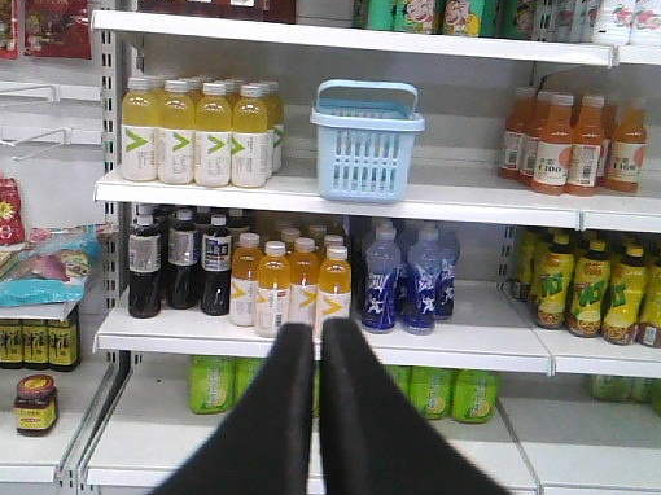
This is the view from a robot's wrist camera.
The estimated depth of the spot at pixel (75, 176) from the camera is five feet.
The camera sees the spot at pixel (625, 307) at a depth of four feet.
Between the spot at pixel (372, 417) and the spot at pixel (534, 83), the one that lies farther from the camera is the spot at pixel (534, 83).
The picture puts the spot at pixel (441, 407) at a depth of five feet.
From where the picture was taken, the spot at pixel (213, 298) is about four feet away.
